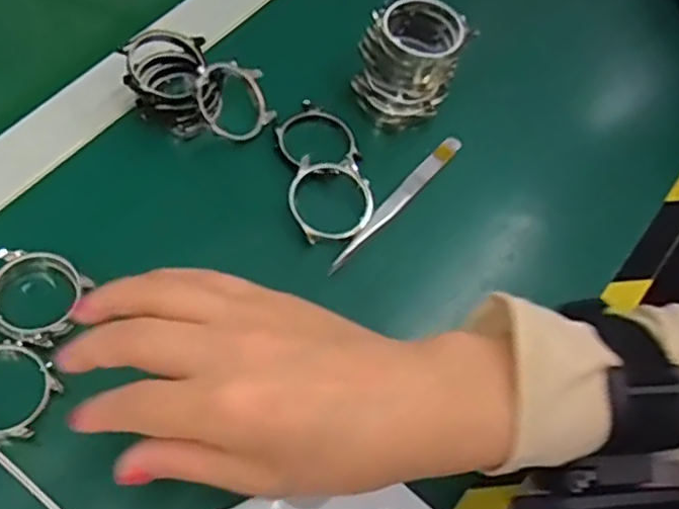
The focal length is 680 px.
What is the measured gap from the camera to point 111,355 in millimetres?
246

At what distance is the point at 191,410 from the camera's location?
0.726 feet

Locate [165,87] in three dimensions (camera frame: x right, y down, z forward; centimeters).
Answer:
(-10.9, -10.3, 42.6)

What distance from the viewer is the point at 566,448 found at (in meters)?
0.247

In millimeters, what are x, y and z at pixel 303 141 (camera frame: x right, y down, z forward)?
(-23, -66, 415)

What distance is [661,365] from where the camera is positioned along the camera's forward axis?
262mm

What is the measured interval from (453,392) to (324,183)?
19.2 centimetres

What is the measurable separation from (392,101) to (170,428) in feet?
0.875

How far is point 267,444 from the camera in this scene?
8.65 inches

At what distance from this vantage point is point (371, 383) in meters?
0.236

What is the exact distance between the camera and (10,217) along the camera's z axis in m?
0.391

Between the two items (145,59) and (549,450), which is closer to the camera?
(549,450)

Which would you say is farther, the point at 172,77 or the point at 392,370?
the point at 172,77

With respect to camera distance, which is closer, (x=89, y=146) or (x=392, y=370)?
(x=392, y=370)

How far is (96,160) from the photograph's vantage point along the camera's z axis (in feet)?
1.341

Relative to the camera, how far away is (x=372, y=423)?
0.231 m

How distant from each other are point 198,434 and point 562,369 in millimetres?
130

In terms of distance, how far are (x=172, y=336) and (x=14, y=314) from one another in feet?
0.470

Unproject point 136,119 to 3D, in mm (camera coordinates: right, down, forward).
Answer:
(-123, -80, 408)

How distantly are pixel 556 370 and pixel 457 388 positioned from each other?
0.038 meters
